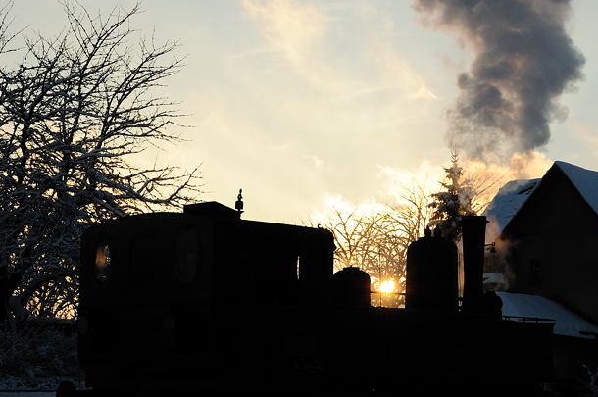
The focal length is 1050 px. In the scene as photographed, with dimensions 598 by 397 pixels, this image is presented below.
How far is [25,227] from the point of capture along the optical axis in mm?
27323

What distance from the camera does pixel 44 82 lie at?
2920 centimetres

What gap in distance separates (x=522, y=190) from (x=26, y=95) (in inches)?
795

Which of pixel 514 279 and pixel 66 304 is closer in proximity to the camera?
pixel 66 304

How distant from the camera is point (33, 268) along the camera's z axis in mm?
27427

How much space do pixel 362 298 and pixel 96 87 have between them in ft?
61.6

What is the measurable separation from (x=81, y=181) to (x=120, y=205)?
1.21 meters

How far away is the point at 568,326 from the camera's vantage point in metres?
33.7

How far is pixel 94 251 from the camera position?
12.8m

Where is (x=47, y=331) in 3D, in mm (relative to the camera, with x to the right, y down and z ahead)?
(-6450, 3420, 27283)

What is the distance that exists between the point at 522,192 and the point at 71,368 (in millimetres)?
20715

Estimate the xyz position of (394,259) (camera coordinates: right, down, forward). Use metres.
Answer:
(5.32, 3.38, 58.46)

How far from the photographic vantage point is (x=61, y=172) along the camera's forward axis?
1122 inches

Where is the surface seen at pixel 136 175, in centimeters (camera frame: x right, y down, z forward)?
(-453, -63, 2957)

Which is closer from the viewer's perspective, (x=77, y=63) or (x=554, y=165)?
(x=77, y=63)

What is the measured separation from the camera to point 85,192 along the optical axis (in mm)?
28145

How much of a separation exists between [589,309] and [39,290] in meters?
18.0

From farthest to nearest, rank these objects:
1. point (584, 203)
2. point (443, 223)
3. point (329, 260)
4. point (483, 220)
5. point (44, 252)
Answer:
point (443, 223) → point (584, 203) → point (44, 252) → point (483, 220) → point (329, 260)

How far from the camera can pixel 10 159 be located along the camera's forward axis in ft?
93.0

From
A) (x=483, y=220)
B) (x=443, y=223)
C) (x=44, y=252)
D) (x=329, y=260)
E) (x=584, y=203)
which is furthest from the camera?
(x=443, y=223)

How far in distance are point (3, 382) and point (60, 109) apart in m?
8.31

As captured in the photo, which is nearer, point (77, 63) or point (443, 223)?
point (77, 63)

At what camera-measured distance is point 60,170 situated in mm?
28722
